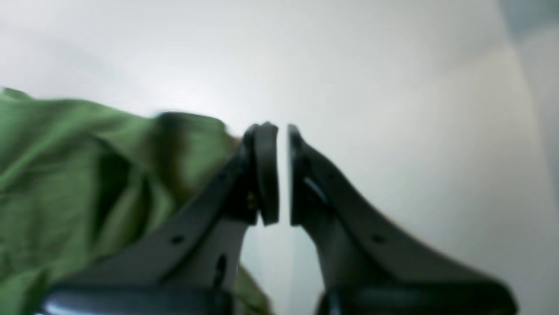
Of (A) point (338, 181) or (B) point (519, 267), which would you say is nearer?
(A) point (338, 181)

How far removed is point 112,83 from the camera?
0.632ft

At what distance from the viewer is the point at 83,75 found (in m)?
0.195

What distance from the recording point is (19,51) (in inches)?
7.98

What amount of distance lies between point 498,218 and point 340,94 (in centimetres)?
13.6

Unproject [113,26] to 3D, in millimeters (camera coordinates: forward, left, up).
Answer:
(200, 140, 111)

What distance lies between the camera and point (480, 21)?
17.9 centimetres

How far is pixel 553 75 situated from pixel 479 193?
106 mm

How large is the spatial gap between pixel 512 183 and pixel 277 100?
174 millimetres

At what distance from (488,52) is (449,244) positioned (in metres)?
0.143

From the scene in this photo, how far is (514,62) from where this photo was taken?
173 mm

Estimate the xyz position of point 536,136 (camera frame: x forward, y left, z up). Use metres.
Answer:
(0.165, -0.180, 0.015)

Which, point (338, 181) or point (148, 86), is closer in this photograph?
point (338, 181)

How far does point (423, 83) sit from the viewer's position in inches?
6.93

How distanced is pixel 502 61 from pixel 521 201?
101mm

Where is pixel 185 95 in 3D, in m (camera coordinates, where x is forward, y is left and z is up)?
(0.187, 0.074, 0.049)

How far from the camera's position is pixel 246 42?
190 millimetres

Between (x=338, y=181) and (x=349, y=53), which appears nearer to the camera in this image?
(x=338, y=181)

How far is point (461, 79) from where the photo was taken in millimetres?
174

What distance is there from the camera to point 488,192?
0.162m

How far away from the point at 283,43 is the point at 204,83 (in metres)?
0.070
